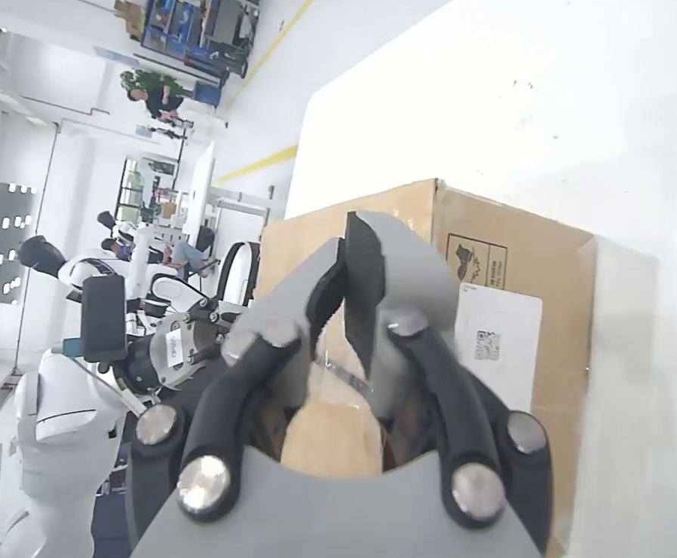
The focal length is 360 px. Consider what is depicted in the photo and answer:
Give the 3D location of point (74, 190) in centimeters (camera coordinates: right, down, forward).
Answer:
(-468.3, -154.3, 621.0)

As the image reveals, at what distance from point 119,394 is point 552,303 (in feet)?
1.296

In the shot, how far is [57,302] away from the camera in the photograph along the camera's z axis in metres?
6.431

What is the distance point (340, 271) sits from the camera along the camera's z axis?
0.114 meters

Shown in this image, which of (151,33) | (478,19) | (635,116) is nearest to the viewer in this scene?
(635,116)

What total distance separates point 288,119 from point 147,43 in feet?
11.255

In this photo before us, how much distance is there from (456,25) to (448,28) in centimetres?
1.7

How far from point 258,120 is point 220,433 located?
407.5 centimetres

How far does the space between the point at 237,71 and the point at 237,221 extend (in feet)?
8.326

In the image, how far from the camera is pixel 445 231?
7.34 inches

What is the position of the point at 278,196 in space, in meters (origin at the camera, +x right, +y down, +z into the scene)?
(-0.486, -0.654, 2.796)

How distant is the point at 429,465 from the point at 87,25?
639.1cm

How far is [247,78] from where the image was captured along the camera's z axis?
176.03 inches

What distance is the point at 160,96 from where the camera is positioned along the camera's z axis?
538.6 centimetres

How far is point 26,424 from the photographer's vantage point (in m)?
0.382

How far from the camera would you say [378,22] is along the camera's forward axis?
1785 millimetres

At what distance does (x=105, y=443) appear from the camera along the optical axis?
436 mm

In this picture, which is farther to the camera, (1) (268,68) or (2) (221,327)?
(1) (268,68)

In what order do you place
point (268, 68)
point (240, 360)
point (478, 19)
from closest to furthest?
point (240, 360)
point (478, 19)
point (268, 68)

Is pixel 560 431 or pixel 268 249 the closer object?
pixel 560 431

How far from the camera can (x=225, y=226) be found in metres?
4.095

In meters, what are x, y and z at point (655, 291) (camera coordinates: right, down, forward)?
(0.205, 0.010, 0.219)
